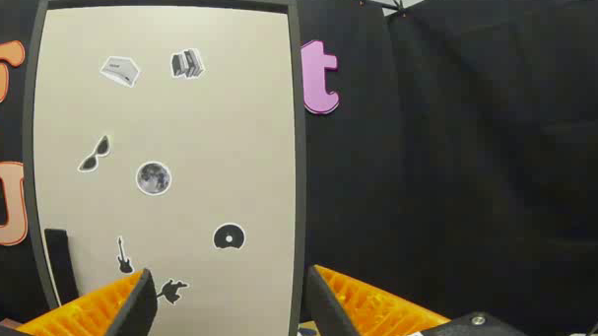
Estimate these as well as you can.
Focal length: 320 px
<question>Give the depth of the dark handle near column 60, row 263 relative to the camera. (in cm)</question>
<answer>I'd estimate 29.8 centimeters.</answer>
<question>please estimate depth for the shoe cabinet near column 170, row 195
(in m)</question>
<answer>The depth is 0.367 meters.</answer>
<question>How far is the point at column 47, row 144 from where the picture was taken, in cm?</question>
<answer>Close to 30.0 centimeters.</answer>
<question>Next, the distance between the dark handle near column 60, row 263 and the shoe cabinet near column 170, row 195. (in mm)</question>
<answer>Best guess: 177 millimeters.</answer>
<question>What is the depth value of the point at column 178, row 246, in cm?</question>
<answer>About 37.4 centimeters.</answer>
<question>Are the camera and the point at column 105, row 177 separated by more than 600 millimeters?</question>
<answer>No.</answer>
